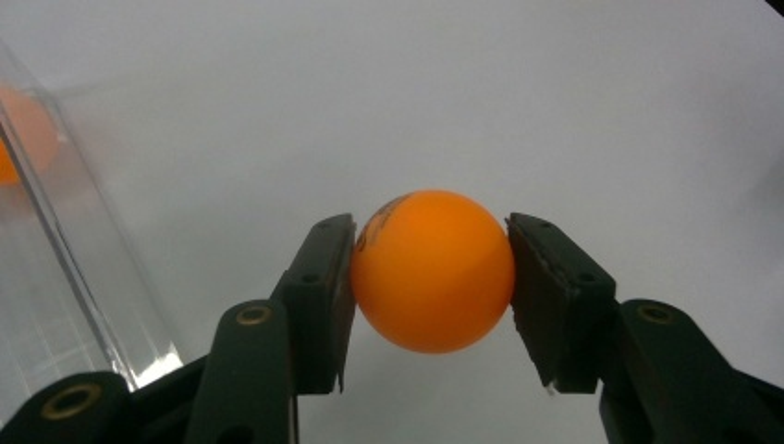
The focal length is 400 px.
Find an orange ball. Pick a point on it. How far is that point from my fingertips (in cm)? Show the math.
Where the fingertips would meet: at (426, 248), depth ≈ 11.4 cm
Orange ball: at (431, 259), depth ≈ 8.0 cm
Forward = object depth - fingertip depth = 8.0 - 11.4 = -3.4 cm
Right of the fingertips ≈ -0.2 cm
Down from the fingertips ≈ 0.0 cm
Distance = sqrt(forward^2 + right^2 + down^2) = sqrt((-3.4)^2 + (-0.2)^2 + 0.0^2) = 3.4 cm
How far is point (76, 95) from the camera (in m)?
0.200
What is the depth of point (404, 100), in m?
0.244
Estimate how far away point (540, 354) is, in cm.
8.2
